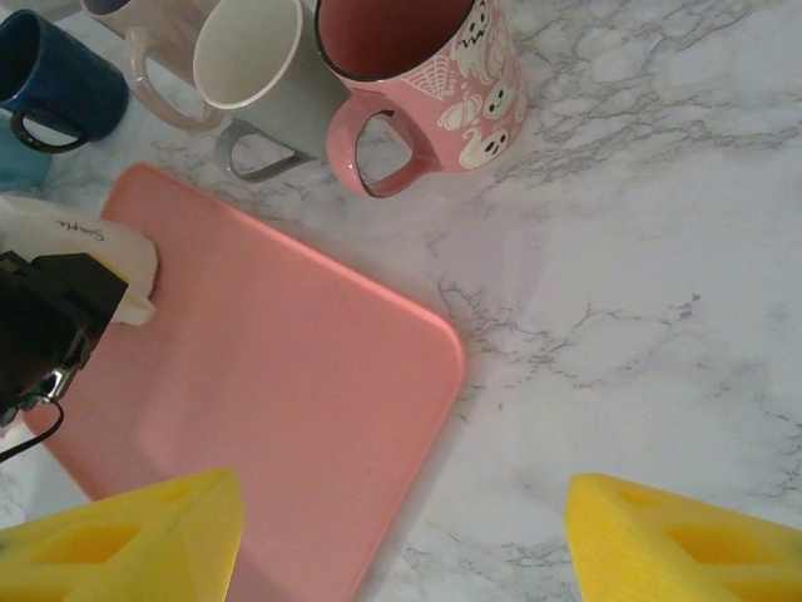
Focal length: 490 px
**In this photo, is the gripper on the right or the left side of the white ceramic mug at 260,69?
A: left B: right**
B

**To line up sideways with the pink tray at 280,369, should the gripper move to the left or to the right?
A: left B: right**
A

**vertically in the picture, does the pink tray at 280,369 go down or up to reach the white ceramic mug at 260,69?
A: down B: up**
B

